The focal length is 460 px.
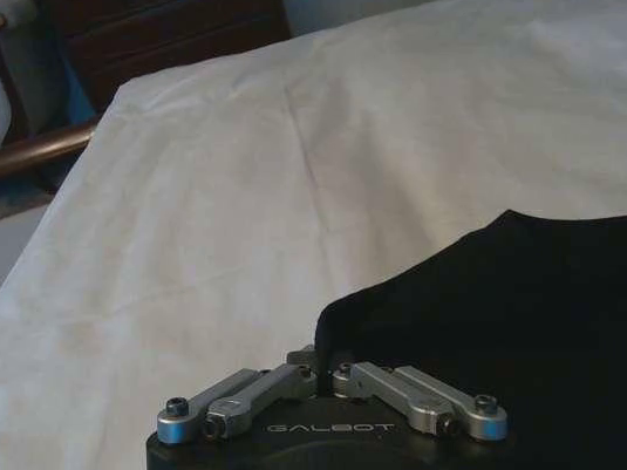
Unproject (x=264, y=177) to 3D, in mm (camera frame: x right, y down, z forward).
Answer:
(-57, -66, 533)

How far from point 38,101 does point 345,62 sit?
6.881 ft

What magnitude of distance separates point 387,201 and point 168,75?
32.28 inches

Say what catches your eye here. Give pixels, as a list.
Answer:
- black fabric (524, 304)

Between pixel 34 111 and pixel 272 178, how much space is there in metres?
2.277

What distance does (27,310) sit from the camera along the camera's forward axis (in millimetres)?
459

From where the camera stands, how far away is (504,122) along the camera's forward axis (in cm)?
51.3

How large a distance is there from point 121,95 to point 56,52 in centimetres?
176.0

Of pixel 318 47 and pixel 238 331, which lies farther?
pixel 318 47

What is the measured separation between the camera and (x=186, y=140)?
2.333 feet

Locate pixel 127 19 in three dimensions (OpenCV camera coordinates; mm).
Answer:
(-912, -1054, 2243)

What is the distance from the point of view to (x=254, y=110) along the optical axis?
28.47 inches

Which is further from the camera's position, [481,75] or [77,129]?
[77,129]

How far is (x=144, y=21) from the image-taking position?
226.3 cm

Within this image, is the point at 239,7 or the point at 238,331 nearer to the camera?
the point at 238,331

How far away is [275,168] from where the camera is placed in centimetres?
54.3

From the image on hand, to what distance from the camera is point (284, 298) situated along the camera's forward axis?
14.42 inches

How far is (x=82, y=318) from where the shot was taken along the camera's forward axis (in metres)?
0.417
